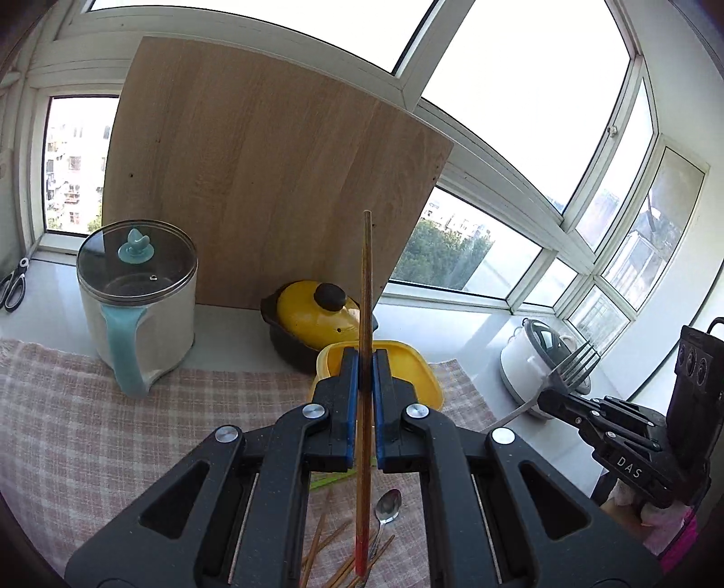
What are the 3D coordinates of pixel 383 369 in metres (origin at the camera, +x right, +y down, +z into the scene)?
(0.008, 0.032, 0.104)

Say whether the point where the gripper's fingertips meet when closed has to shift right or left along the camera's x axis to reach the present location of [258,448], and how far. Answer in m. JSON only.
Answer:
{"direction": "left", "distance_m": 0.030}

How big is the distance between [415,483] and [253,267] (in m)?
0.429

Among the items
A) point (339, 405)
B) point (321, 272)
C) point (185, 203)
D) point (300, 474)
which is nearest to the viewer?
point (300, 474)

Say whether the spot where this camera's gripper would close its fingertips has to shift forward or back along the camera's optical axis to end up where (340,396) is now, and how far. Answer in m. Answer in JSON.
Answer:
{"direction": "back", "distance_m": 0.043}

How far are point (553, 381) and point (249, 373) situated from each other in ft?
1.254

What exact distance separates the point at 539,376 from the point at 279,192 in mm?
645

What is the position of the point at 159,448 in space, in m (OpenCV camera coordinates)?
(-0.239, 0.191, 0.219)

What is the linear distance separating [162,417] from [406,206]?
515 millimetres

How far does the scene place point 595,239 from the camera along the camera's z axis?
112.7 cm

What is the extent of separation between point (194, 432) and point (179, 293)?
6.78 inches

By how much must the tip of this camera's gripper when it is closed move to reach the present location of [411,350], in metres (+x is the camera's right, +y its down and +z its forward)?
(0.064, 0.050, 0.228)

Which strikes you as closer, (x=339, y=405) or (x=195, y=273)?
(x=339, y=405)

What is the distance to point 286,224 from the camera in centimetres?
42.5

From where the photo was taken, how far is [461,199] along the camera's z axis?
2.136 ft

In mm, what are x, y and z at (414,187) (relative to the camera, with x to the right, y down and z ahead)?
(93, -179, 481)

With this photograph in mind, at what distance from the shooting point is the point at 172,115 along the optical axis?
0.835ft

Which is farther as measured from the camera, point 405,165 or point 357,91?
point 405,165

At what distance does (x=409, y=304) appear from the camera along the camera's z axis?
765mm

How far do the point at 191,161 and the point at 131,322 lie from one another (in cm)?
23.5

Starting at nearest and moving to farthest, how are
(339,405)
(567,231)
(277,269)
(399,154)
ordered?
(339,405), (399,154), (277,269), (567,231)

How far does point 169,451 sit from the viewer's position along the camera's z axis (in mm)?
225

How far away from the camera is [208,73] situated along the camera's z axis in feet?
0.800

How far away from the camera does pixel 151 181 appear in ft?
0.956

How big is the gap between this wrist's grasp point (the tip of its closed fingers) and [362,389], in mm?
20

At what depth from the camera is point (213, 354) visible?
37.2cm

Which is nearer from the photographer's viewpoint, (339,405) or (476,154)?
(339,405)
